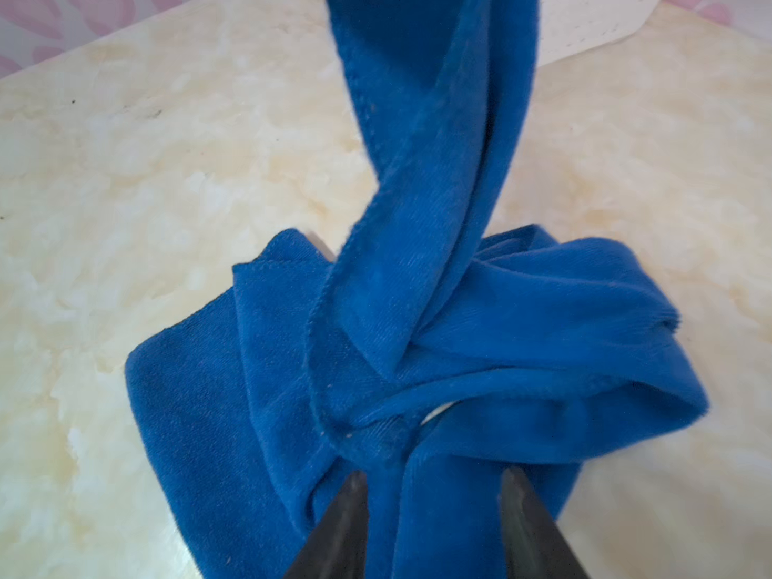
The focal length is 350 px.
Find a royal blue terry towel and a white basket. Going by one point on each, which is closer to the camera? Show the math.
Royal blue terry towel: pixel (288, 389), depth ≈ 16.6 cm
White basket: pixel (597, 6), depth ≈ 25.2 cm
Compare the depths: 16.6 < 25.2
Answer: royal blue terry towel
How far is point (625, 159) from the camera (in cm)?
24.0
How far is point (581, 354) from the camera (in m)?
0.13
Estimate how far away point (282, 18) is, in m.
0.36
